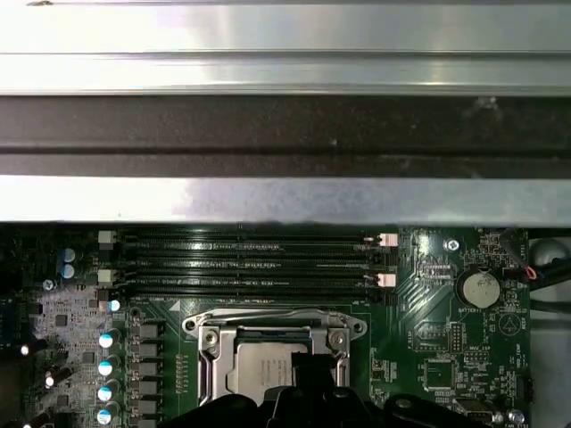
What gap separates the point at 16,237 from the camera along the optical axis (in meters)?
0.20

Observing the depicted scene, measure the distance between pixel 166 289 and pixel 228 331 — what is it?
4.3 centimetres

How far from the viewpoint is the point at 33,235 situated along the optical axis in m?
0.20

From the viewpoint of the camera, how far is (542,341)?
0.21 metres

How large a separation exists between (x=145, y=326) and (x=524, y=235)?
21.7 cm

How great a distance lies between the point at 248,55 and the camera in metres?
0.23

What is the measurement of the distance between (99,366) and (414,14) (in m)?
0.28

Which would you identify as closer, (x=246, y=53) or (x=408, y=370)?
(x=408, y=370)

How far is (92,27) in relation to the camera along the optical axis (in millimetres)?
229

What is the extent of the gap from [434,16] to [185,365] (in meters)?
0.26

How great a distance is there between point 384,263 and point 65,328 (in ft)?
0.60

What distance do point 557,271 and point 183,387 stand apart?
225 millimetres

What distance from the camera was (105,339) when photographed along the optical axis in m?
0.19

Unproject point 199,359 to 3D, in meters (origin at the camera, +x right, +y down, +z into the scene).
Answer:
(-0.047, 0.078, 0.195)

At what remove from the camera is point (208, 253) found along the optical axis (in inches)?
7.81

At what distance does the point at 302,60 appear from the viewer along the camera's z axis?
22.4cm

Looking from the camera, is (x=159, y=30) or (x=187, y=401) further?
(x=159, y=30)

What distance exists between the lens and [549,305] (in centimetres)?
21.1

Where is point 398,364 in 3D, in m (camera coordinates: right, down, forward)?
(0.064, 0.081, 0.196)

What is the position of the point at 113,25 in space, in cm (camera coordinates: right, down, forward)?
(-11.1, -12.7, 22.8)

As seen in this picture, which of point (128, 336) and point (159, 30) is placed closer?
point (128, 336)
